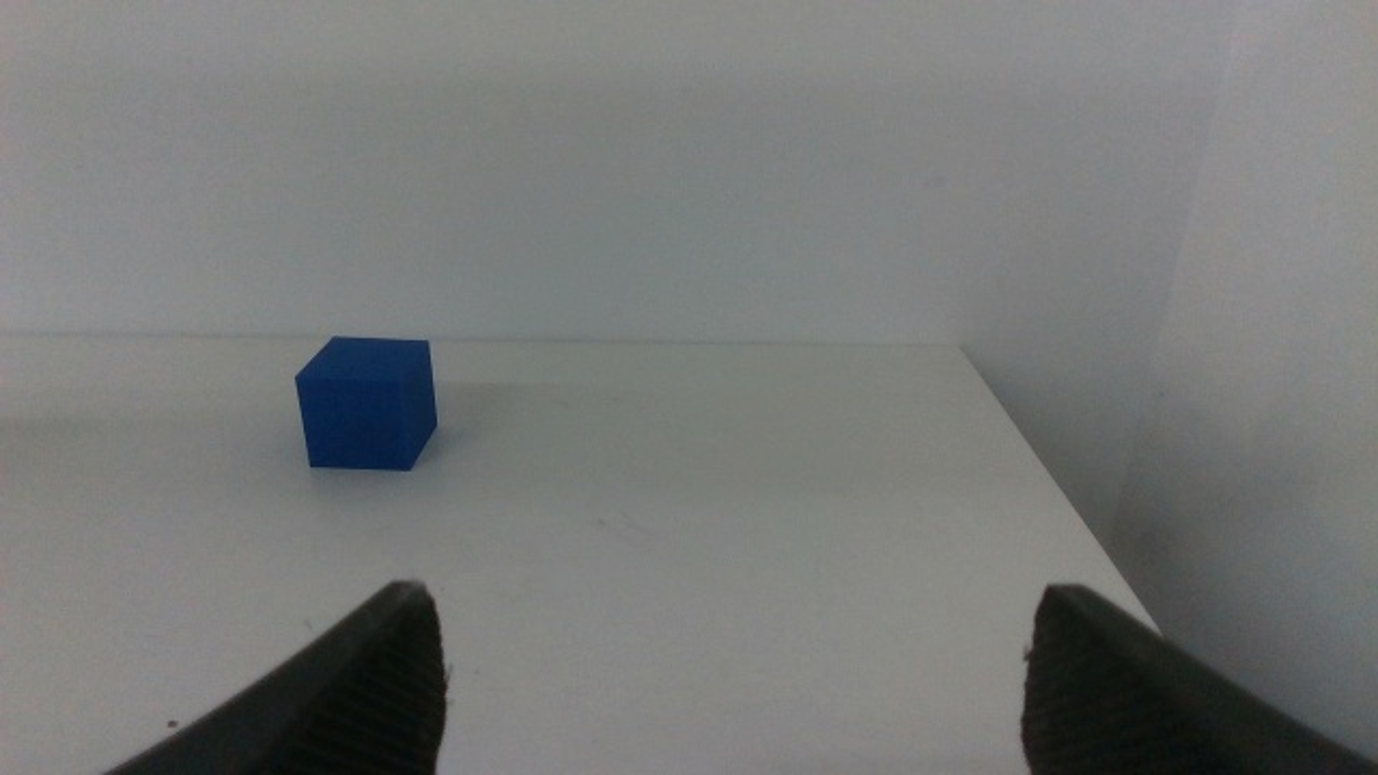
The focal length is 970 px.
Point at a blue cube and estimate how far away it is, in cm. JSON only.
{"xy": [367, 384], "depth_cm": 47.5}
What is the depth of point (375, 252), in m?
0.637
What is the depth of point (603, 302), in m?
0.653
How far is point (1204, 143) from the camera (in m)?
0.613
